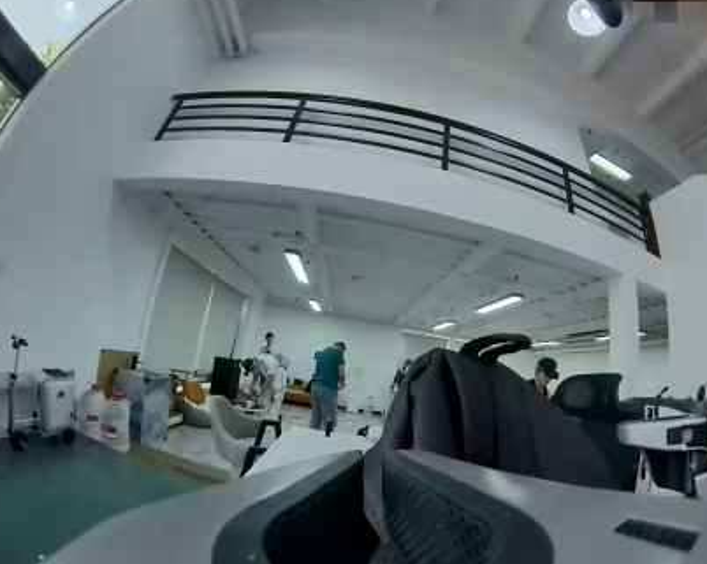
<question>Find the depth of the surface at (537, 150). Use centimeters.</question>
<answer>Measured from the camera, the surface at (537, 150) is 255.3 cm away.</answer>
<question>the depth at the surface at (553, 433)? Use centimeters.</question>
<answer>Seen from the camera, the surface at (553, 433) lies at a depth of 19.8 cm.</answer>
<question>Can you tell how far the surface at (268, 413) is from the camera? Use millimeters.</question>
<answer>Relative to the camera, the surface at (268, 413) sits at a depth of 3710 mm.</answer>
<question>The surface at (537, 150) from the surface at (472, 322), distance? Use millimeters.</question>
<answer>The straight-line distance between the surface at (537, 150) and the surface at (472, 322) is 3745 mm.</answer>
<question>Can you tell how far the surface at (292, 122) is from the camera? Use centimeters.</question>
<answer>The range from the camera to the surface at (292, 122) is 249.7 cm.</answer>
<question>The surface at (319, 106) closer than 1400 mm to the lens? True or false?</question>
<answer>False.</answer>
